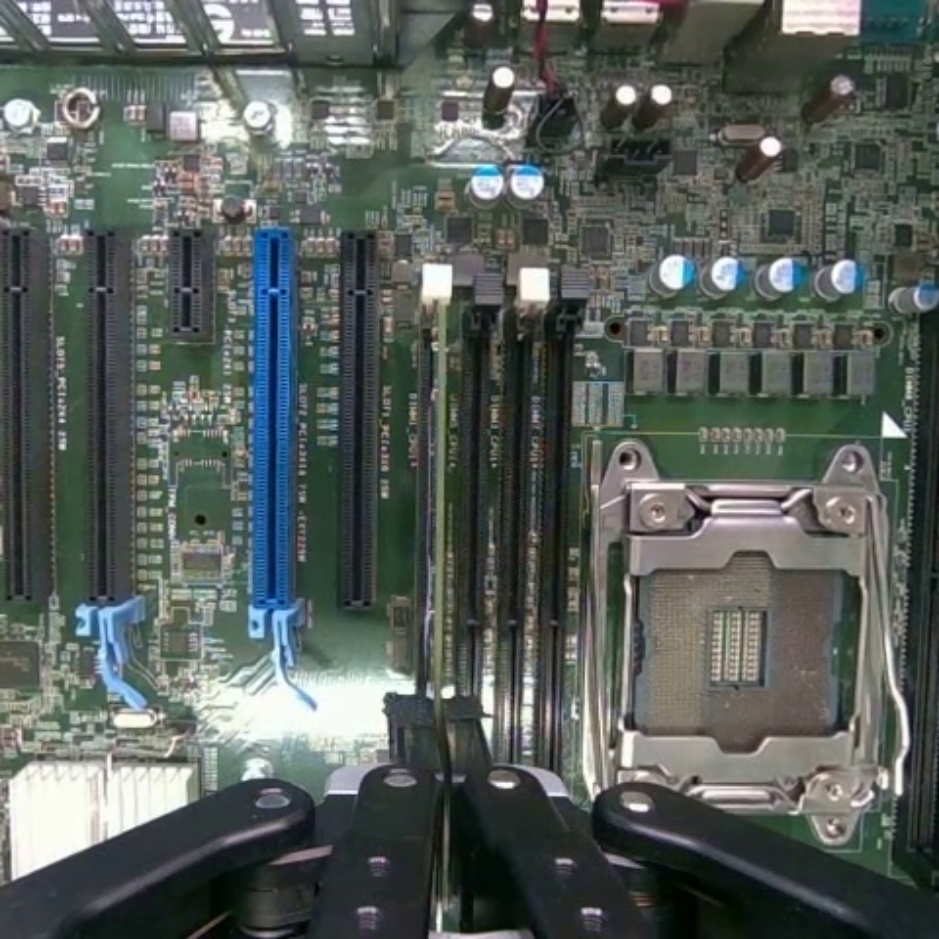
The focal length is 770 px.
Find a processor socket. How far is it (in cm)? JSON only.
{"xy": [746, 644], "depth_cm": 19.2}
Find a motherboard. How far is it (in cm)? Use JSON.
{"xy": [259, 405], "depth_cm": 18.4}
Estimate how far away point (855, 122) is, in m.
0.188
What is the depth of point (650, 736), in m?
0.191
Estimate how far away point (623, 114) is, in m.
0.180
